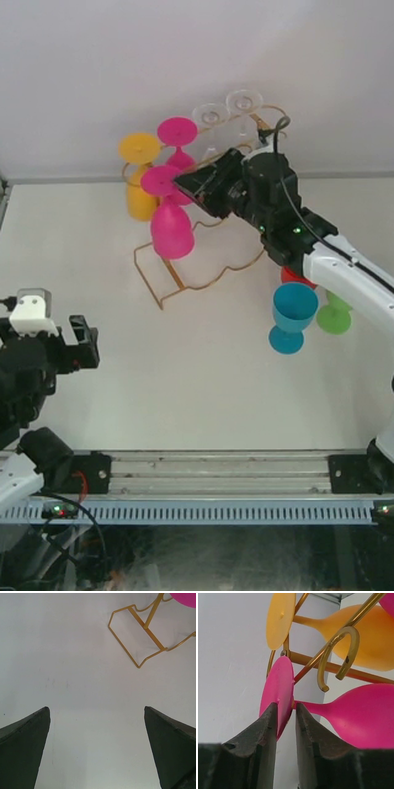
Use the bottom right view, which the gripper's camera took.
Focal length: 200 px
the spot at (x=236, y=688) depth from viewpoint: 25.9 inches.
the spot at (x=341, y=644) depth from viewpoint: 9.5 inches.
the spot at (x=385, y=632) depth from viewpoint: 9.0 inches.
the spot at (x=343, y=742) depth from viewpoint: 3.1 inches.
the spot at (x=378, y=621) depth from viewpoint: 8.9 inches.
